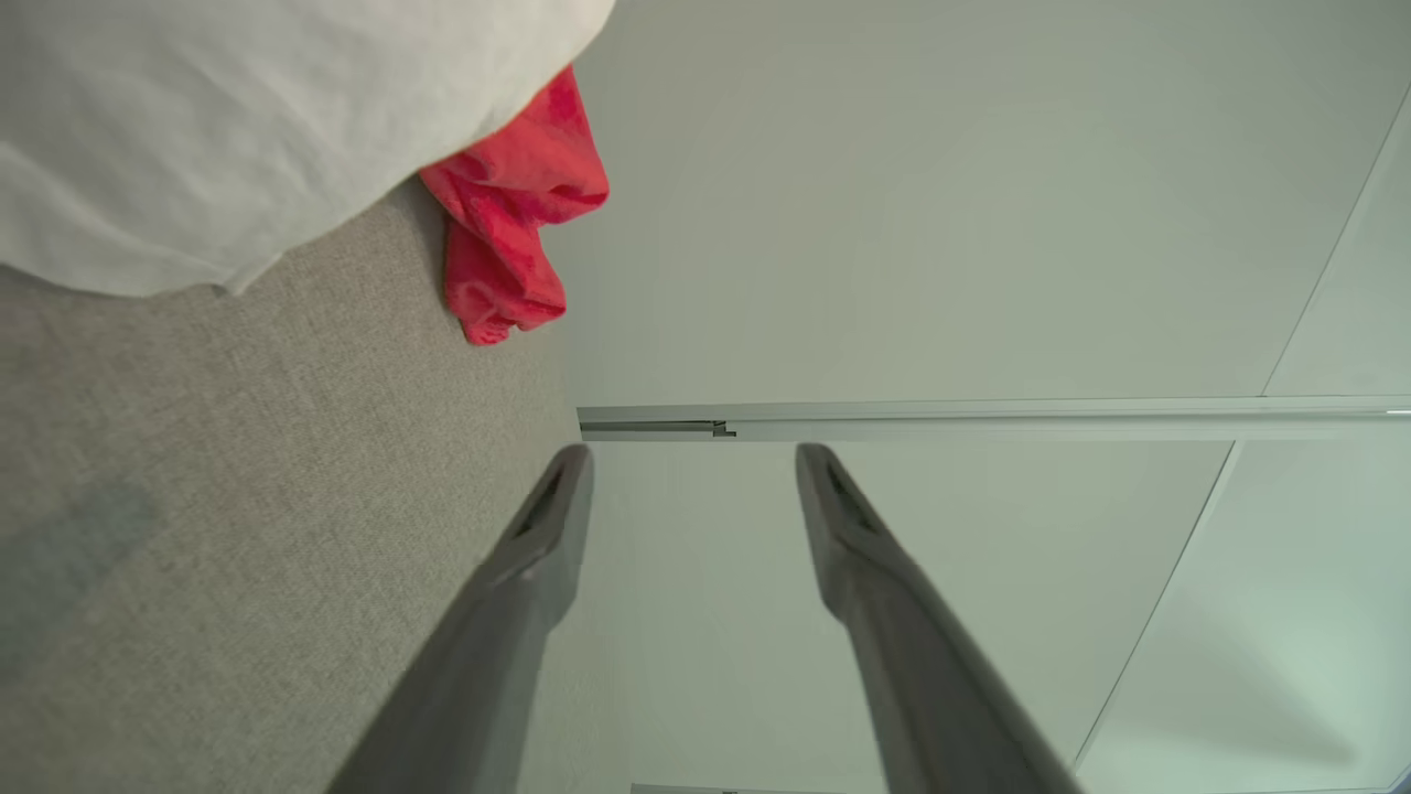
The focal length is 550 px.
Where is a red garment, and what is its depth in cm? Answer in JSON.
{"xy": [521, 183], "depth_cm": 18.4}
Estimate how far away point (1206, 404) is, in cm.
59.2
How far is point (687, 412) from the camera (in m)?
0.730
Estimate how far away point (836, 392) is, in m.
0.674
